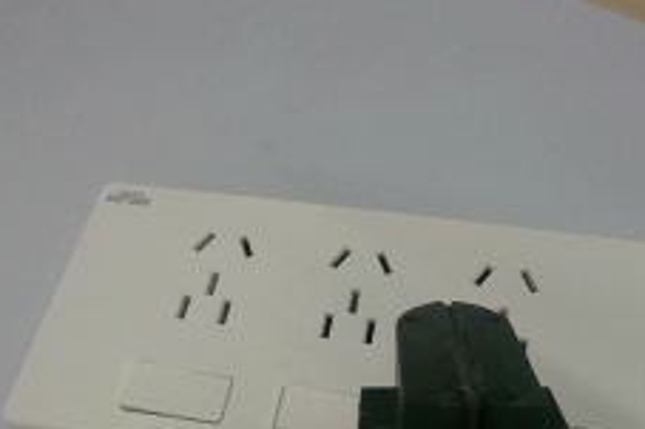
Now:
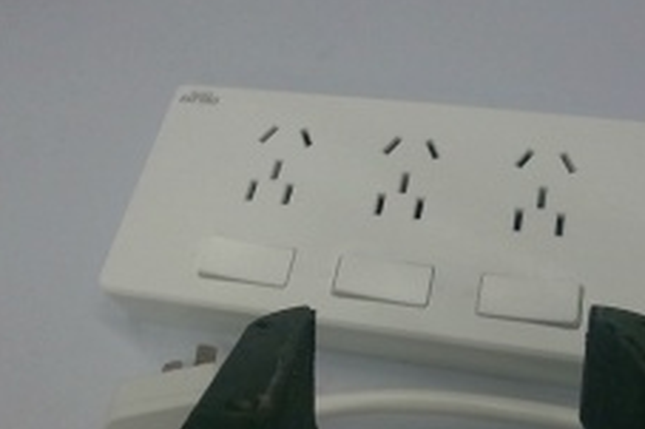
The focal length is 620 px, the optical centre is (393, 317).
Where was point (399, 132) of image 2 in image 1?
[348, 242]
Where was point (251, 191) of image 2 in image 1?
[183, 308]
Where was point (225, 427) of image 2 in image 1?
on the gripper
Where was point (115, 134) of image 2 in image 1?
[33, 229]
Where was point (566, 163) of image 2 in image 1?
[527, 281]
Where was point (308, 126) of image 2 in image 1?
[249, 234]
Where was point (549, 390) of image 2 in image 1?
out of view
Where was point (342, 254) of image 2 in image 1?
[285, 384]
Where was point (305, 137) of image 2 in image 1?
[245, 247]
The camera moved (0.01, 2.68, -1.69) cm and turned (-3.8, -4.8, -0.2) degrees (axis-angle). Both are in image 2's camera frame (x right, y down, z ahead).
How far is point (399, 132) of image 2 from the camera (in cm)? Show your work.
In image 1: (348, 242)
Lens distortion: small
Without the rotation = (348, 242) rotated by (3.8, 4.8, 0.2) degrees = (400, 200)
Disparity in y = 200 - 132 = 68 px
Pixels from centre = 200 - 317 = -117 px
Depth = (focal length * move down - pixels from centre * move ahead) / disparity = (620 * 2.68 - (-117) * (-1.69)) / 68 = (1661.6 - 197.73) / 68 = 1463.87 / 68 = 21.5 cm
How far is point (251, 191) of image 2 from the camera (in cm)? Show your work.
In image 1: (183, 308)
Lens distortion: small
Without the rotation = (183, 308) rotated by (3.8, 4.8, 0.2) degrees = (239, 267)
Disparity in y = 267 - 191 = 76 px
Pixels from centre = 267 - 317 = -50 px
Depth = (focal length * move down - pixels from centre * move ahead) / disparity = (620 * 2.68 - (-50) * (-1.69)) / 76 = (1661.6 - 84.5) / 76 = 1577.1 / 76 = 20.8 cm
